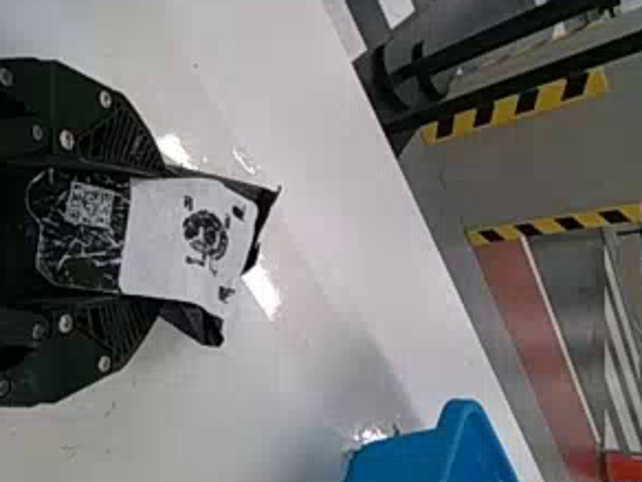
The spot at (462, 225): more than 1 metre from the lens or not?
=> Yes.
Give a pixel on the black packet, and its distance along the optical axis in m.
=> (187, 260), 0.2 metres
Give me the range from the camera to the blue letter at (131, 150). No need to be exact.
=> No blue letter in this image.
